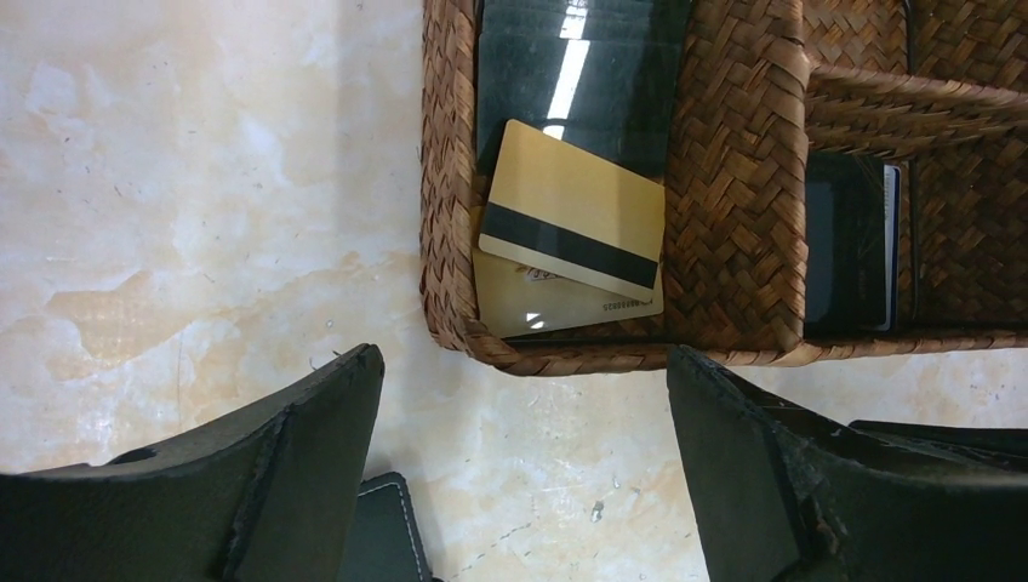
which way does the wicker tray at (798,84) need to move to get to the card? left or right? Left
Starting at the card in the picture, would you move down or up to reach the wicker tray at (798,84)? Up
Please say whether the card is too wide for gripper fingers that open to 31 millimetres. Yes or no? Yes
